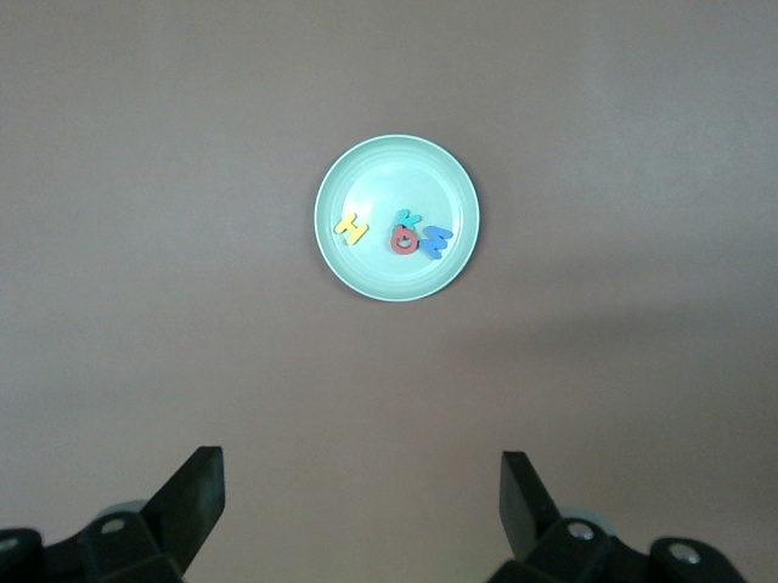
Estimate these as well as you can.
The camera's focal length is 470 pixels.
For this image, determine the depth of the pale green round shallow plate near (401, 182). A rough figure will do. Around 23 inches.
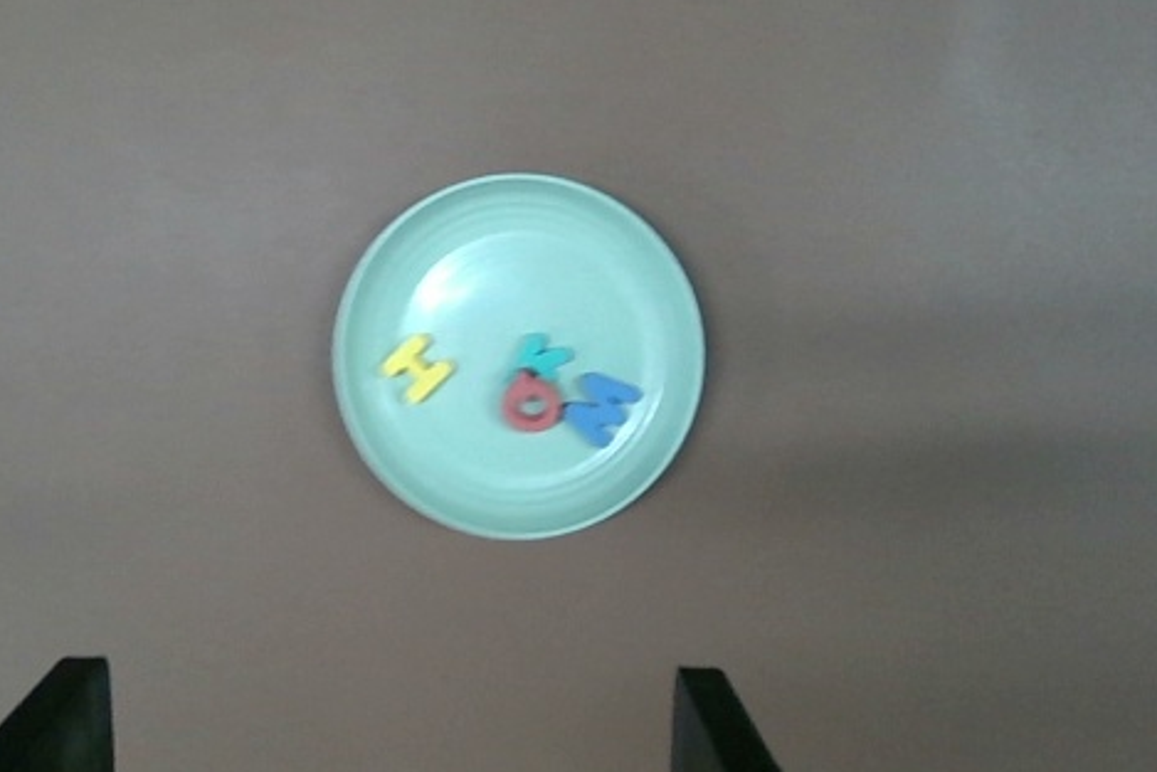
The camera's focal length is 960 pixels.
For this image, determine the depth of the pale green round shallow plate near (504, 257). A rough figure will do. Around 21 inches.
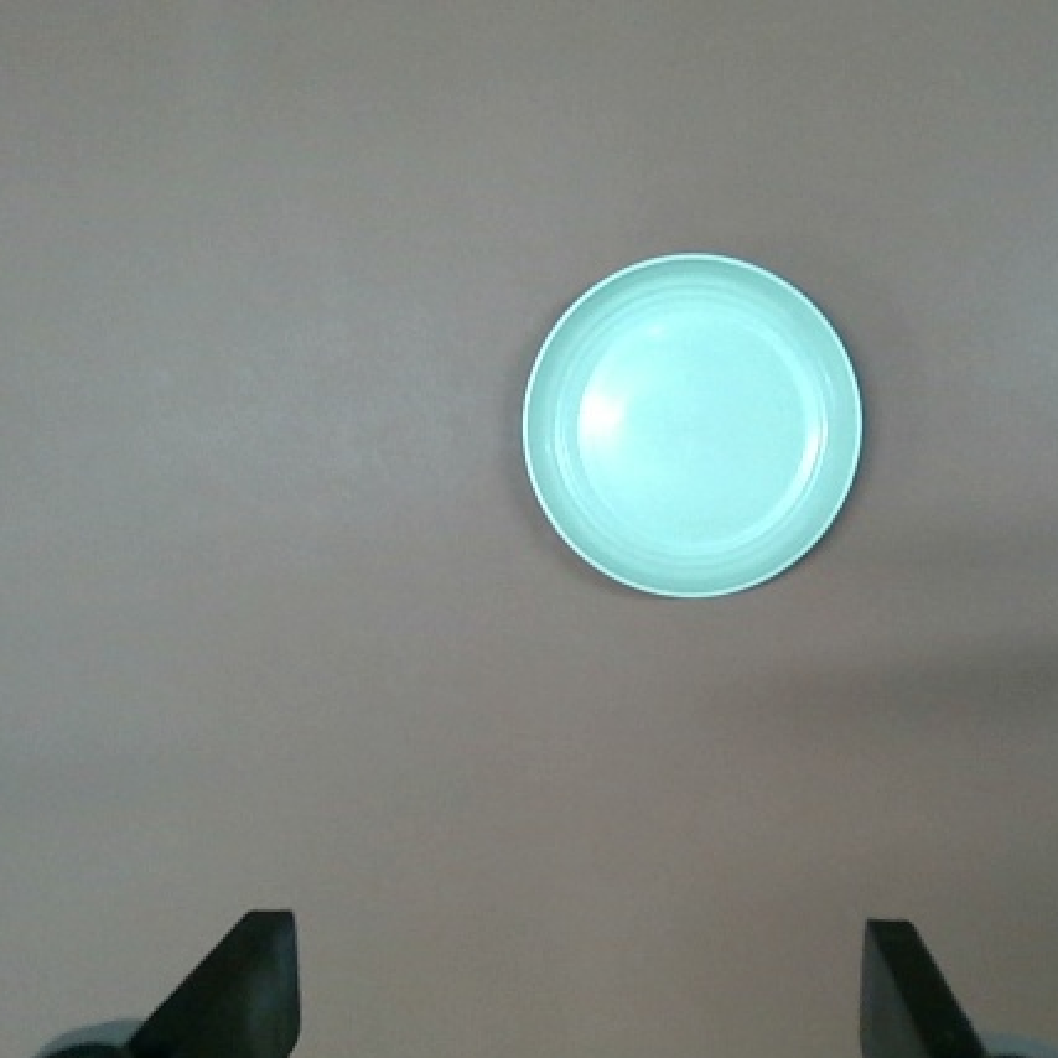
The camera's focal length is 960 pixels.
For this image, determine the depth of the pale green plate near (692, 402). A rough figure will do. Around 23 inches.
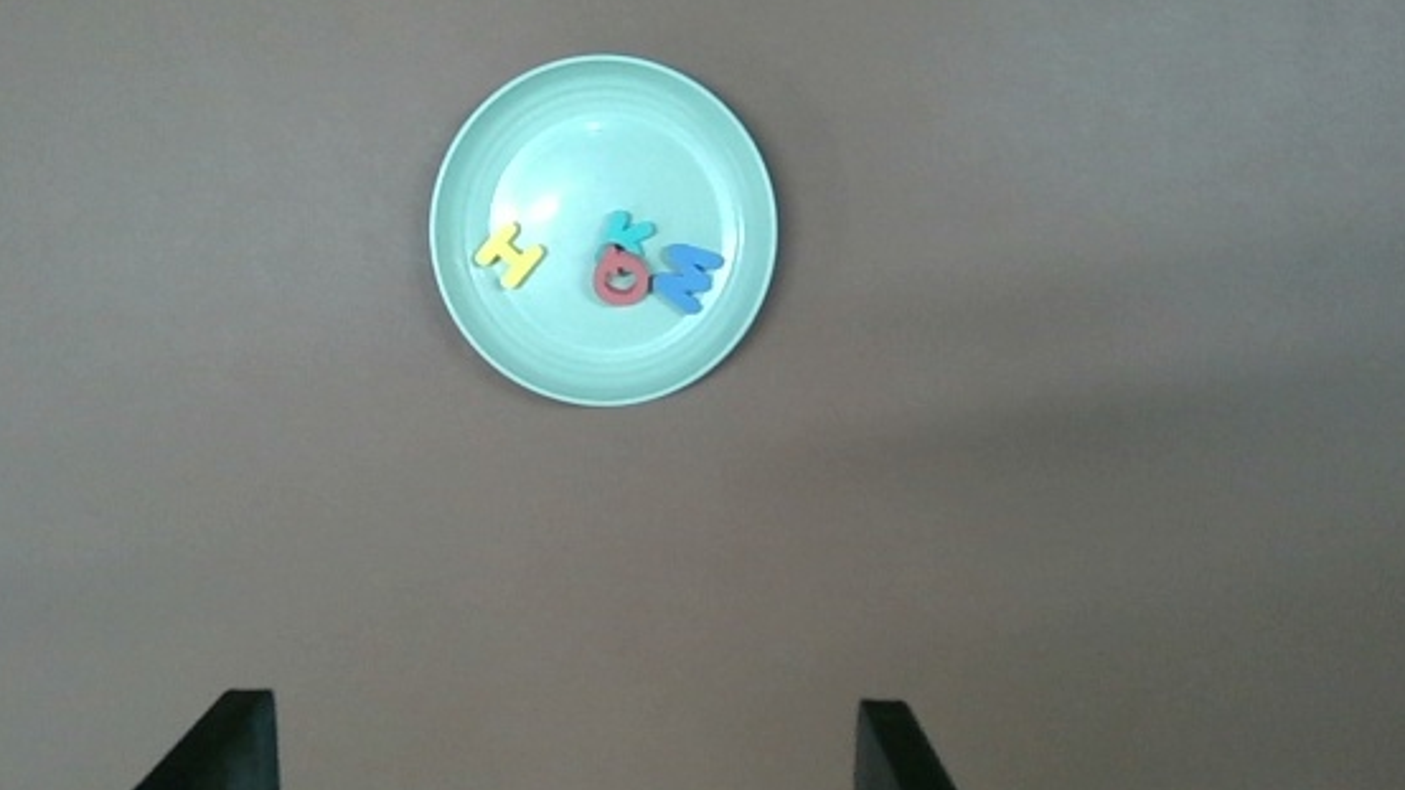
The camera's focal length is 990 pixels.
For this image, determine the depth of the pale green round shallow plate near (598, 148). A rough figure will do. Around 23 inches.
